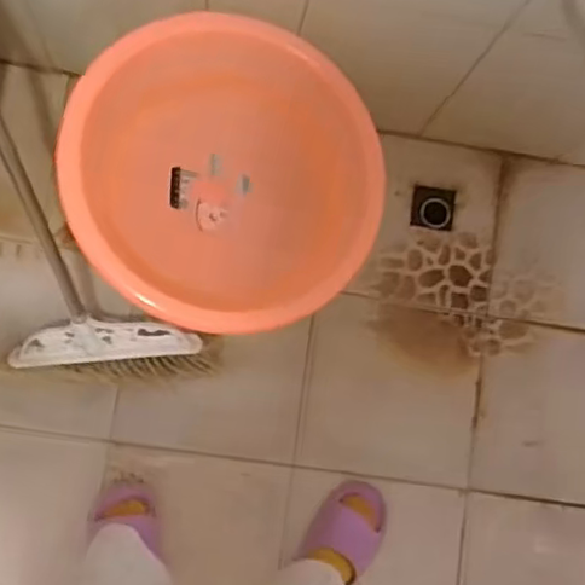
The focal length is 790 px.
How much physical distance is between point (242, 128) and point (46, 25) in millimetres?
374

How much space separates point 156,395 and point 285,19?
56.6 cm

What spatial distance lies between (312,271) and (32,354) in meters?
0.461

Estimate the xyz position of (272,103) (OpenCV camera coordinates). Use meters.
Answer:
(-0.024, -0.225, 0.956)

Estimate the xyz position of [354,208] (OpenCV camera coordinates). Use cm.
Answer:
(7.2, -9.7, 92.4)

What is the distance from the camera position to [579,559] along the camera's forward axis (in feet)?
4.130

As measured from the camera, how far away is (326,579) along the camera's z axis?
0.775 m

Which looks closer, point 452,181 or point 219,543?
point 219,543

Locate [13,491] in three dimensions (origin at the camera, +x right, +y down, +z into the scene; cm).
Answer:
(-42.1, 30.1, 118.2)

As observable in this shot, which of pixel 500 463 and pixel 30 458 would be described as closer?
pixel 30 458

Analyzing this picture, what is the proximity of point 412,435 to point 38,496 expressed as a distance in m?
0.586

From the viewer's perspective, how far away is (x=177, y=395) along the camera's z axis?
3.934ft

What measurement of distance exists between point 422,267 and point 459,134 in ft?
0.716

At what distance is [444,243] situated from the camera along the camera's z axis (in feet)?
4.281

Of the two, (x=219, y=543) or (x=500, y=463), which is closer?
(x=219, y=543)

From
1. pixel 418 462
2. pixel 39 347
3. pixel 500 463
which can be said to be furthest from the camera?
pixel 500 463

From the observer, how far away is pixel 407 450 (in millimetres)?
1245

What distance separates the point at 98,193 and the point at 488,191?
0.675m

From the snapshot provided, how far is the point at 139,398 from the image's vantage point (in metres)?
1.195

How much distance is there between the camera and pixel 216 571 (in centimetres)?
118.8

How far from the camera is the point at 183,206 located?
0.955 meters

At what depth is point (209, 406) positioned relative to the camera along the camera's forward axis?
1.205 metres

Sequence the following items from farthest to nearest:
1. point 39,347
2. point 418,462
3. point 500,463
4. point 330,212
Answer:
point 500,463 > point 418,462 > point 39,347 > point 330,212
